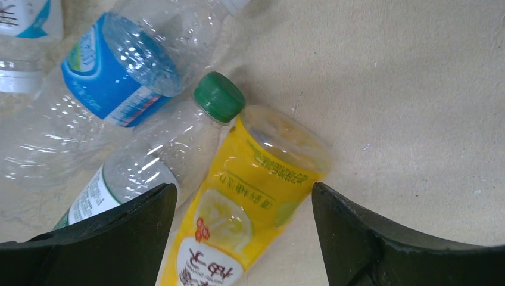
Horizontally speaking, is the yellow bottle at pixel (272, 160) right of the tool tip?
yep
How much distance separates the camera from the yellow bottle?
roughly 13.7 centimeters
